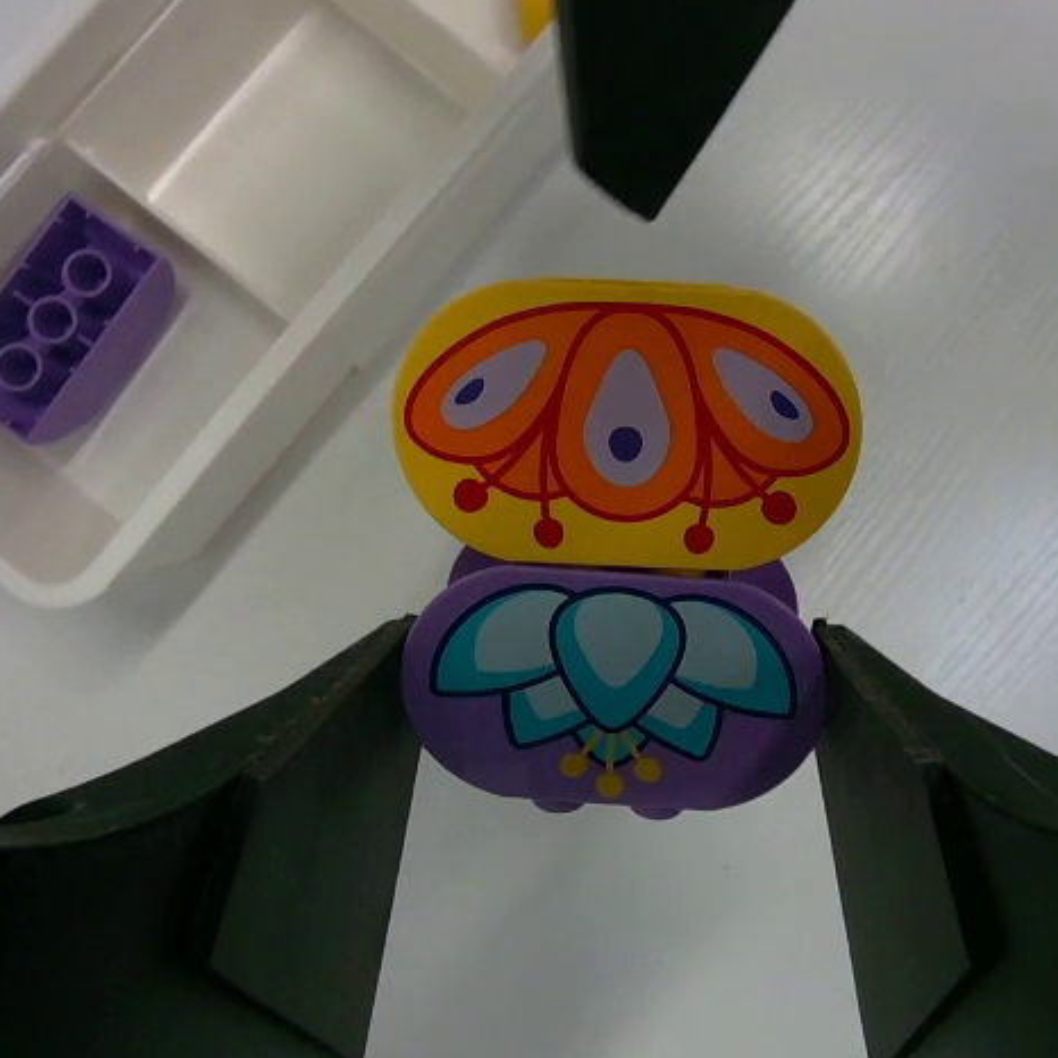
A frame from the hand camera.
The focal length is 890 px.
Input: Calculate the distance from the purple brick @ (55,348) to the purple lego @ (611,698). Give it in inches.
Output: Close to 8.5 inches.
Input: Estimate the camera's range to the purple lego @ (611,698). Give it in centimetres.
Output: About 13.0 centimetres.
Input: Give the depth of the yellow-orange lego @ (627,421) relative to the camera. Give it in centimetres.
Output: I'd estimate 11.9 centimetres.
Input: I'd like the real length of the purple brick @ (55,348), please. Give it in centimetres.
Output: Looks like 6.3 centimetres.
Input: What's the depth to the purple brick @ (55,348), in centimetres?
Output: Depth: 24.8 centimetres.
